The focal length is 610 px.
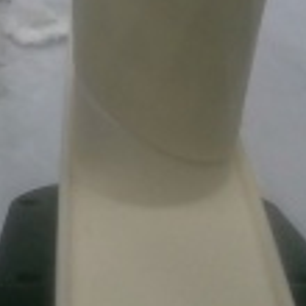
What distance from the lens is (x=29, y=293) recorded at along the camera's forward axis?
0.081 m

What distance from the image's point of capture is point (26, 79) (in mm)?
242

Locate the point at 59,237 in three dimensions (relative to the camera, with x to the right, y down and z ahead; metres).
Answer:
(-0.013, 0.012, 0.085)

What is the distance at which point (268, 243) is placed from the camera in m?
0.088

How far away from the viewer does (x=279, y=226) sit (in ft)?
0.313

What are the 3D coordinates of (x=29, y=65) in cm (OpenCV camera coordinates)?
(-5.1, -3.5, 24.6)

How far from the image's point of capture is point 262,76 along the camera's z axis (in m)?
0.245

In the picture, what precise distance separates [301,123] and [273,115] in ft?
0.034

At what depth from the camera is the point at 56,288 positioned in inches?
3.11

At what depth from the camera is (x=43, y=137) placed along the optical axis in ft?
0.731

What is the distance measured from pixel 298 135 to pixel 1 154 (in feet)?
0.353

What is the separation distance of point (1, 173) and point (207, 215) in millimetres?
136

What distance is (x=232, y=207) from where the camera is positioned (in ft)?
0.304

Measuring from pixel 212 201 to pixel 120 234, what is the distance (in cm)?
1.6

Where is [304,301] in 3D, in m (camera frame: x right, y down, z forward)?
(0.020, 0.020, 0.083)

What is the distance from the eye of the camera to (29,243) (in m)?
0.090
